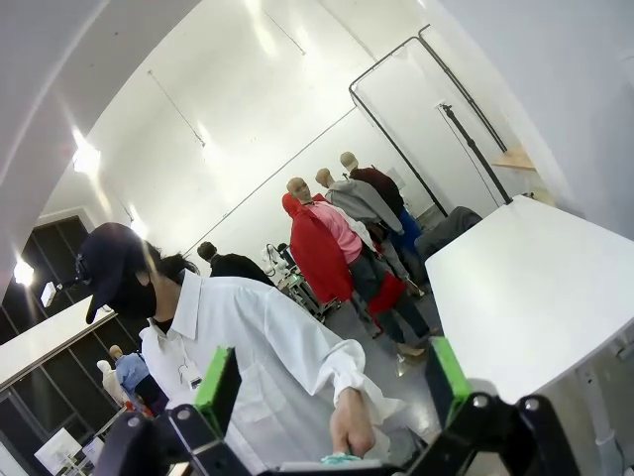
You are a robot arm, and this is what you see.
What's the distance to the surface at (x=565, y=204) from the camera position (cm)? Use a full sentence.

The range from the camera to the surface at (x=565, y=204) is 126.4 centimeters.

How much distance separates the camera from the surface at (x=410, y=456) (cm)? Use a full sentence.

The estimated depth of the surface at (x=410, y=456) from the camera is 116.6 centimeters.

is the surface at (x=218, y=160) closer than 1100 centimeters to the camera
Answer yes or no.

yes

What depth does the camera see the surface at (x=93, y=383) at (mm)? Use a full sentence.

In camera coordinates, the surface at (x=93, y=383) has a depth of 5778 millimeters.

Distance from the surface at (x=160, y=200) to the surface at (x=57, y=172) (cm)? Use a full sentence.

The distance of the surface at (x=57, y=172) from the surface at (x=160, y=200) is about 442.2 centimeters.

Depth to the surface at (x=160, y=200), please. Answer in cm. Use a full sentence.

The surface at (x=160, y=200) has a depth from the camera of 596.2 centimeters.

